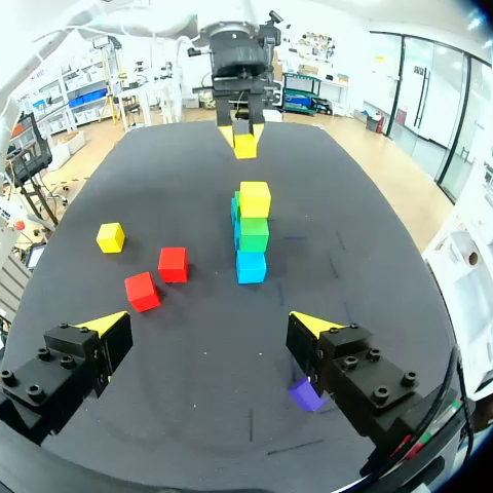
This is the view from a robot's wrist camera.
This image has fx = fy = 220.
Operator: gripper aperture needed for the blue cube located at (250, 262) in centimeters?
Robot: 3.3 cm.
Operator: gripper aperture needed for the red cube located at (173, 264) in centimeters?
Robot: 3.3 cm.
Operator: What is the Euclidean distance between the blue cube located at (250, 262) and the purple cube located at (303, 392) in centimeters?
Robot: 14.9 cm.
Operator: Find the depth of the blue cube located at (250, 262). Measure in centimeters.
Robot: 23.8 cm.
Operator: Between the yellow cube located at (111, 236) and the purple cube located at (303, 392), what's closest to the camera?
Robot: The purple cube.
